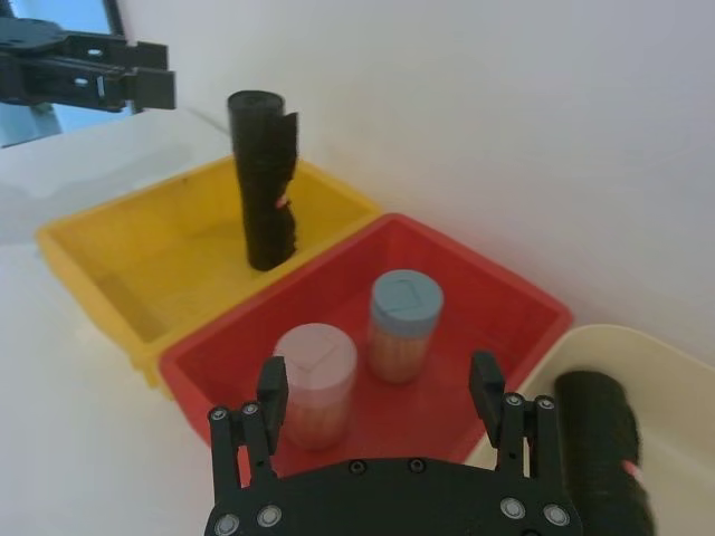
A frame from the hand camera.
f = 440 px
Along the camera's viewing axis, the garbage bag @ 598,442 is 29 cm out.
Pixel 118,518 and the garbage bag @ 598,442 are 31 cm apart.
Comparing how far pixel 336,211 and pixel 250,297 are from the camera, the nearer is pixel 250,297.
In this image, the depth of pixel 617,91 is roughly 29 cm.
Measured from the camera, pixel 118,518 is 27 cm away.
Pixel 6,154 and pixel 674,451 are 76 cm apart.
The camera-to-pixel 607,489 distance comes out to 27 cm.
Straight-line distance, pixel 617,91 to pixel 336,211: 26 cm.
